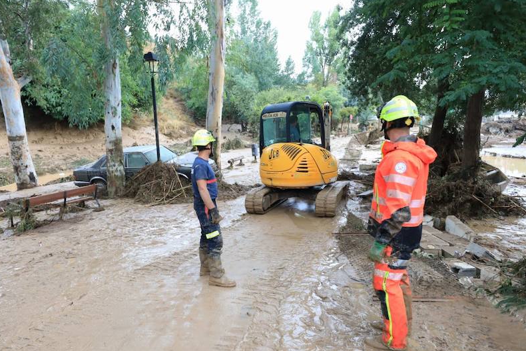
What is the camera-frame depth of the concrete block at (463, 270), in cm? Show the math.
Edge pixels: (451, 268), (480, 270)
Actual size across the view ≈ 37.7 cm
Size in pixels = √((480 − 451)² + (270 − 268)²) = 29 px
Focal length ≈ 360 px
Depth = focal length × actual size ÷ size in pixels = 360 × 37.7 ÷ 29 = 468.0 cm
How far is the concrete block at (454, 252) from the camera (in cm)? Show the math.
Edge pixels: (441, 251), (464, 252)
Actual size across the view ≈ 34.5 cm
Size in pixels = √((464 − 441)² + (252 − 251)²) = 23 px
Depth = focal length × actual size ÷ size in pixels = 360 × 34.5 ÷ 23 = 540.0 cm
